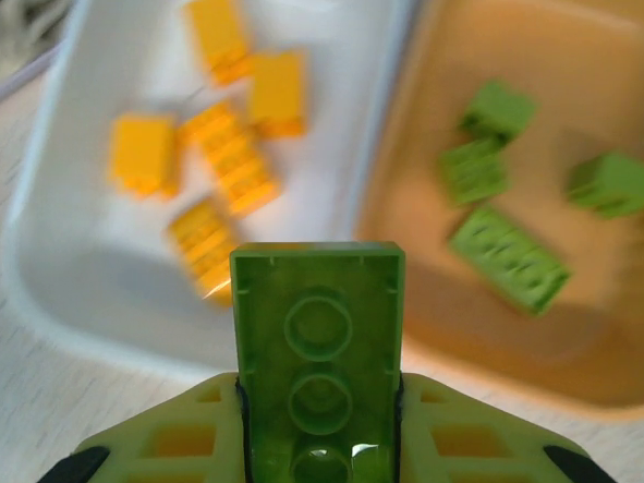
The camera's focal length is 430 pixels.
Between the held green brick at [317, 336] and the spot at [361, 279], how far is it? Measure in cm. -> 1.3 centimeters
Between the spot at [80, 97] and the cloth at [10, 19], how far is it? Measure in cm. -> 8.2 centimeters
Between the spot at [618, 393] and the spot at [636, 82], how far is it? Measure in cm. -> 18.4 centimeters
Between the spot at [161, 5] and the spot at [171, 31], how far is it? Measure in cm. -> 1.7 centimeters
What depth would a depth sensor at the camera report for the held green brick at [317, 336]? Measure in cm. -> 7.6 centimeters
